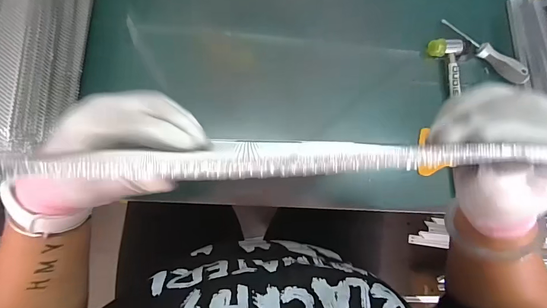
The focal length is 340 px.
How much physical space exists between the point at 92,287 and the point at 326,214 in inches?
17.49

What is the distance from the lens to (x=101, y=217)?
0.65 metres

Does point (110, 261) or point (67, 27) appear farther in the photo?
point (110, 261)

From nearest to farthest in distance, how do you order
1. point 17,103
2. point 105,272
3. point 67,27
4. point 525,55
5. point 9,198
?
point 9,198, point 17,103, point 67,27, point 525,55, point 105,272

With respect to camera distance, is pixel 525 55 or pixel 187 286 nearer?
pixel 187 286

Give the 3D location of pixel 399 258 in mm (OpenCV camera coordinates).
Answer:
(411, 340, 1111)

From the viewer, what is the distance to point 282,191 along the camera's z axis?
579 mm

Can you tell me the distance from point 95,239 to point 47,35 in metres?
0.39

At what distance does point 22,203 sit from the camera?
0.894ft

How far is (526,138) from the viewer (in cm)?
17.8

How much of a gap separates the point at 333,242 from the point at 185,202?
11.14 inches

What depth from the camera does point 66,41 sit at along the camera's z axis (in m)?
0.43

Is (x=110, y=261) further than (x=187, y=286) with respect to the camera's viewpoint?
Yes

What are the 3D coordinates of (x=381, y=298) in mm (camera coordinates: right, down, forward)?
(91, 122, 288)

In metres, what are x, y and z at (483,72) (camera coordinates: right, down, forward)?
(0.340, -0.131, 0.551)

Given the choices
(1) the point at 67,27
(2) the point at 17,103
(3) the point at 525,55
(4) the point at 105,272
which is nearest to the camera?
(2) the point at 17,103

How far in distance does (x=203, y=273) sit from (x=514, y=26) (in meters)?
0.60

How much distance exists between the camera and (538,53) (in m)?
0.52

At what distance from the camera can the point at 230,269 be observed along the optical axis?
315mm

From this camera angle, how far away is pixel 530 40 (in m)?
0.53

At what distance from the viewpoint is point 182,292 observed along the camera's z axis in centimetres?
28.9

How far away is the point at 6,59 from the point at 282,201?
1.368ft

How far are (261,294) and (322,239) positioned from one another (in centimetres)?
37.8
